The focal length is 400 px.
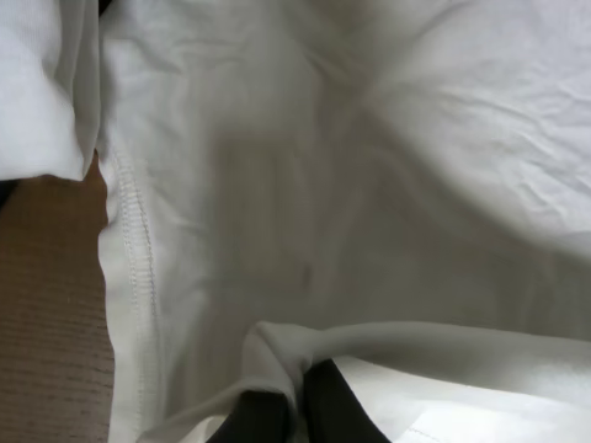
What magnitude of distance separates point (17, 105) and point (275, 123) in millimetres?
95

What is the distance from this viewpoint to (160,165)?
0.168 meters

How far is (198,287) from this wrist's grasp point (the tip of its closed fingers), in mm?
86

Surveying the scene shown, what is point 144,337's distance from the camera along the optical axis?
16.6 centimetres

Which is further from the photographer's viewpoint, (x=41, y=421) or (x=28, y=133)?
(x=41, y=421)

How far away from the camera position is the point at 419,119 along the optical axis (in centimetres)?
18.4

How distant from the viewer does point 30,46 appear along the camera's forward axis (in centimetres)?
11.3

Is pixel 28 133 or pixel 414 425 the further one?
pixel 414 425

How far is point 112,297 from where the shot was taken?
167 millimetres

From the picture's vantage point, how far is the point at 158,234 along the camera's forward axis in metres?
0.167

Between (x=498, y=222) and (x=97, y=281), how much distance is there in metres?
0.182

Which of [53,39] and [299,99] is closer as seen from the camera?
[53,39]

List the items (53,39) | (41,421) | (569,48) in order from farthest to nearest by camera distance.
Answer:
(569,48) → (41,421) → (53,39)

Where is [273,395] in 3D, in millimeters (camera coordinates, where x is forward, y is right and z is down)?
(67, -4, 29)

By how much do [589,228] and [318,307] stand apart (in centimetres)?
13.8

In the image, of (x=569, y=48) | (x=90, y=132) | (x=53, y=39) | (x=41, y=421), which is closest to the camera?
(x=53, y=39)

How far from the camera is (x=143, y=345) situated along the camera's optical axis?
166 mm

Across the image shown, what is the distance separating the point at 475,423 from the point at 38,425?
0.628 feet

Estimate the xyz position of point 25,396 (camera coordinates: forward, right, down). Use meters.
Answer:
(0.165, -0.112, 0.073)

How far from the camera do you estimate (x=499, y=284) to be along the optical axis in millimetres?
189

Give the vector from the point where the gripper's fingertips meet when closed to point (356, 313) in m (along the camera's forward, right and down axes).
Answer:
(0.086, 0.028, 0.008)

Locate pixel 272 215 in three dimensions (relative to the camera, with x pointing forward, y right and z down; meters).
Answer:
(0.177, -0.010, -0.002)

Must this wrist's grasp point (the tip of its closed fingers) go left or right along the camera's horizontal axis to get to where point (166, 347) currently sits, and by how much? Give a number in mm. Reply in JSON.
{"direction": "left", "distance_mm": 53}

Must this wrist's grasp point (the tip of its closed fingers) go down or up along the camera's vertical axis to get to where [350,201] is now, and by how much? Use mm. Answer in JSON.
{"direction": "up", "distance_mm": 43}

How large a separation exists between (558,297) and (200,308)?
0.557 ft

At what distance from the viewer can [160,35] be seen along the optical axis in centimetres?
16.9

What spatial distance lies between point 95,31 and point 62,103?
37mm
